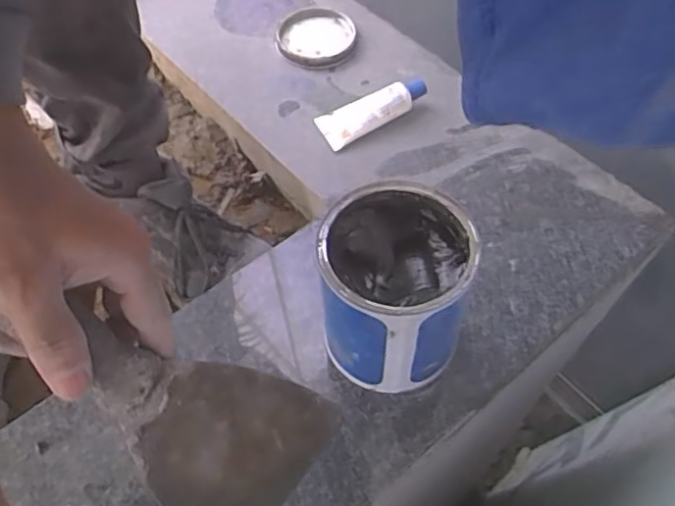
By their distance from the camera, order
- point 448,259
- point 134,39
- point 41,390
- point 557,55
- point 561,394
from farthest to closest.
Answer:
1. point 561,394
2. point 41,390
3. point 134,39
4. point 448,259
5. point 557,55

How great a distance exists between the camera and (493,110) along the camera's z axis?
0.14 m

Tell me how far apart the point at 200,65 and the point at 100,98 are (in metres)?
0.21

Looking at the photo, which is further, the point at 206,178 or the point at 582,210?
the point at 206,178

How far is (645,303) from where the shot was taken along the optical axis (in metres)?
0.98

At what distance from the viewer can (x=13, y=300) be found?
0.25m

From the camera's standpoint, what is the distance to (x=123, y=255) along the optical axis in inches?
10.72

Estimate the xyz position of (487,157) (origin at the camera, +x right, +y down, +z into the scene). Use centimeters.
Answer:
(14.3, -9.1, 58.5)

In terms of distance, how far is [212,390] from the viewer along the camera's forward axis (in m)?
0.30

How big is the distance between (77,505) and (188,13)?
21.26 inches

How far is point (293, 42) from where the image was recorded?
67.2 cm

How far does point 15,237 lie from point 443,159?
1.387 ft

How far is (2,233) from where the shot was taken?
23.8cm

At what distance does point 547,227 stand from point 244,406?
0.34 meters

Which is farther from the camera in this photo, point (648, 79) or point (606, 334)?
point (606, 334)

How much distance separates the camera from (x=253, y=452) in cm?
31.1

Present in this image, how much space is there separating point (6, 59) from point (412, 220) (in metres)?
0.26

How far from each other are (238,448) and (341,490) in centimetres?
13.9

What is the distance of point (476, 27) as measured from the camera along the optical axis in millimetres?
155

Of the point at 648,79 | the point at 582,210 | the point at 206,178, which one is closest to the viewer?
the point at 648,79

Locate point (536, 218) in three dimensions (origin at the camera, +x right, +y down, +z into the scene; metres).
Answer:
(0.177, -0.031, 0.548)

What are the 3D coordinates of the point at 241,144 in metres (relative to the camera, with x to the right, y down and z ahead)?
(-0.117, -0.133, 0.753)

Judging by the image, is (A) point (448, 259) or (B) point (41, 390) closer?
(A) point (448, 259)
